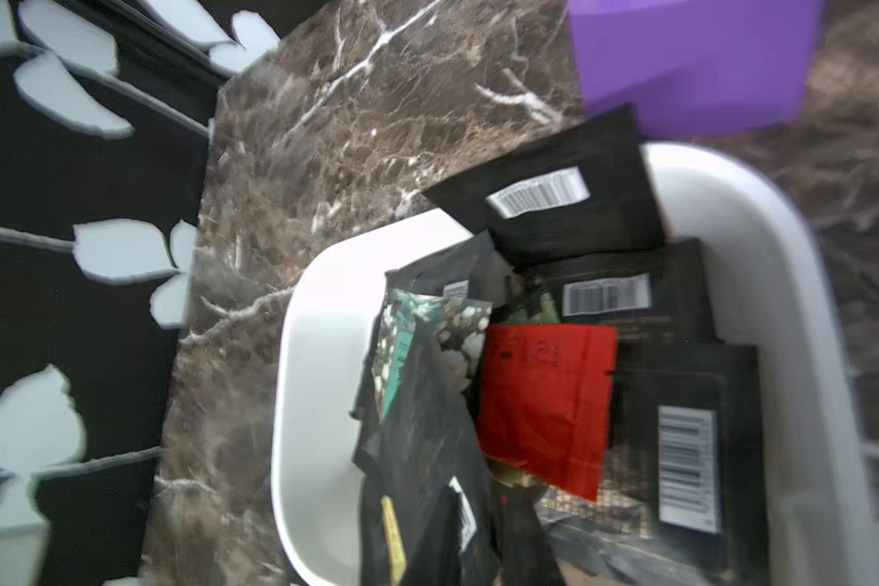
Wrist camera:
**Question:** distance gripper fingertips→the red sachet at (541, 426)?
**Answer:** 4.2 centimeters

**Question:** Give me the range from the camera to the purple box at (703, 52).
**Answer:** 12.9 centimeters

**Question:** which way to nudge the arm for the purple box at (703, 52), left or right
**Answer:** right

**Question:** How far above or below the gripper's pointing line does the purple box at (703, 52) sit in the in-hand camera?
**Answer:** up 10.8 centimeters

